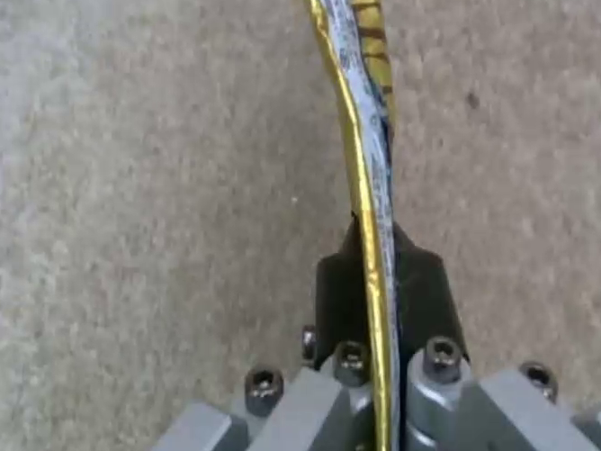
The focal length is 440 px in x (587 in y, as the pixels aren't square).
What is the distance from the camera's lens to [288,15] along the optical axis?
0.182 meters

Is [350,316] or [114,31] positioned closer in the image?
[350,316]

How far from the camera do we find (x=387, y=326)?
0.302 feet

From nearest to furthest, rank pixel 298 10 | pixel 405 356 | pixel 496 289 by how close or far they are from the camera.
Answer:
pixel 405 356, pixel 496 289, pixel 298 10

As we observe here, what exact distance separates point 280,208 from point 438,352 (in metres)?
0.083

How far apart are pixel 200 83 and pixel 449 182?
10.0cm

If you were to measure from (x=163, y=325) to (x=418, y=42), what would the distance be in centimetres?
12.8

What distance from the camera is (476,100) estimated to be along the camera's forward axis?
0.169 meters

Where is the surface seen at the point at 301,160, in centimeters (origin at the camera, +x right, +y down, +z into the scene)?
(0.1, -1.8, 16.5)

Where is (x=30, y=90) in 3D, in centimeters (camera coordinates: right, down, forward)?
(-10.5, -3.9, 17.7)

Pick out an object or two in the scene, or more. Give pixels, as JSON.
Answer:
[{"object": "gold wrapper", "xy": [351, 57]}]

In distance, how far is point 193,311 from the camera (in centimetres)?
15.2

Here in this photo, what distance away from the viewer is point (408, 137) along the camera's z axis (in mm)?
166

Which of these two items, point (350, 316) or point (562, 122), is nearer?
point (350, 316)

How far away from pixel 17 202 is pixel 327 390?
0.140 m

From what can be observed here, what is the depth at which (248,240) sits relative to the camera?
0.158 m

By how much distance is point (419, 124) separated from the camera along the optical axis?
6.59 inches

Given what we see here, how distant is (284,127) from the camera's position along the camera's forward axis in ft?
0.555
